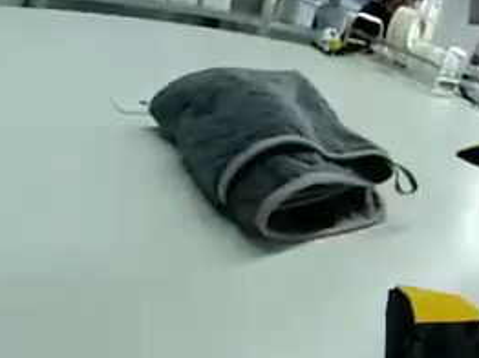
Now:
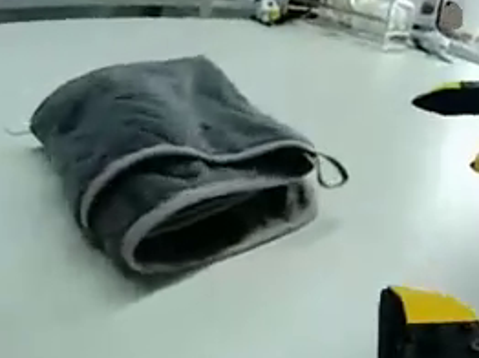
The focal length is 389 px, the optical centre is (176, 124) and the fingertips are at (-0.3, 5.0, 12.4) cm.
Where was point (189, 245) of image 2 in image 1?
[298, 222]
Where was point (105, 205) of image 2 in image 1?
[243, 177]
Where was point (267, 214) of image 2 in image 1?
[352, 208]
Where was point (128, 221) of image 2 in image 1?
[267, 191]
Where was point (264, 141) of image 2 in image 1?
[358, 148]
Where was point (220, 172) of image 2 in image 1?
[330, 165]
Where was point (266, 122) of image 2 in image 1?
[355, 133]
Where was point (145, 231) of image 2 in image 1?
[279, 201]
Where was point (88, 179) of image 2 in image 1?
[231, 154]
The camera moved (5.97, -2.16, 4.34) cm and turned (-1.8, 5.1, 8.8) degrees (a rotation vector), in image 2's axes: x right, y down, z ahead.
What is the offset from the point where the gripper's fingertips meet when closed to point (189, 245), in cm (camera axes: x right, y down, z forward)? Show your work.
Match in image 1: (298, 222)
Lens distortion: too large to triangulate
Depth: about 20.8 cm
Right of the camera: about 0.7 cm
Down from the camera: about 6.7 cm
From the fingertips = (right, down, depth) - fingertips = (0.7, 6.7, 20.8) - (-0.3, 5.0, 12.4) = (1.0, 1.7, 8.4) cm
Between the fingers? no
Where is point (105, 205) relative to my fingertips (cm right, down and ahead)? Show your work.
Match in image 1: (243, 177)
Lens distortion: small
Without the rotation = (243, 177) rotated by (1.8, -5.1, -8.8) degrees = (214, 156)
Parallax in x = 214 - 105 = 109 px
Pixels from centre = 214 - 176 = 38 px
Depth = (focal length * move right - pixels from centre * move ahead) / parallax = (389 * 5.97 - 38 * 4.34) / 109 = (2322.33 - 164.92) / 109 = 2157.41 / 109 = 19.8 cm
Right of the camera = (x - centre x) * depth / focal length = (105 - 176) * 19.8 / 389 = -3.6 cm
Down from the camera = (y - centre y) * depth / focal length = (205 - 124) * 19.8 / 389 = 4.1 cm
From the fingertips = (right, down, depth) - fingertips = (-3.6, 4.1, 19.8) - (-0.3, 5.0, 12.4) = (-3.3, -0.9, 7.4) cm
Between the fingers? no
